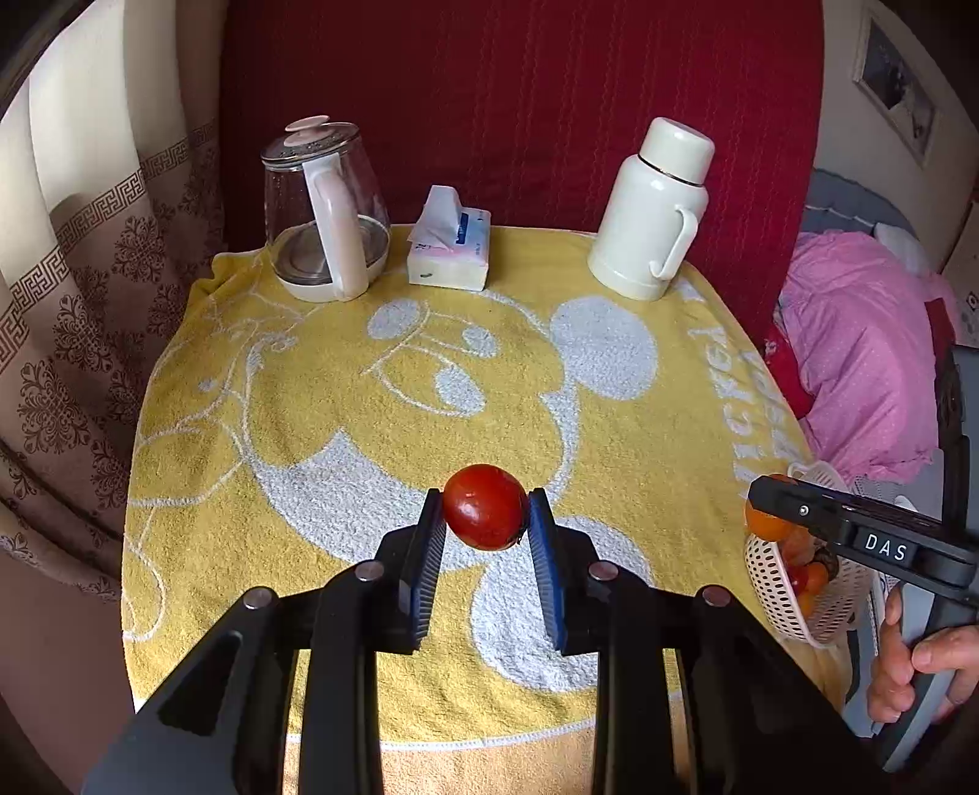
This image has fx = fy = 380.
### In physical terms, which is narrower: the tissue pack or the red round fruit located at (484, 503)?
The red round fruit

### With the red round fruit located at (484, 503) as reference, answer right or left: where is the yellow towel located at (297, 432) in the image?
Left

### If the robot picked up the tissue pack and set it down at the red round fruit located at (484, 503), would the object move farther from the camera or closer to the camera?
Closer

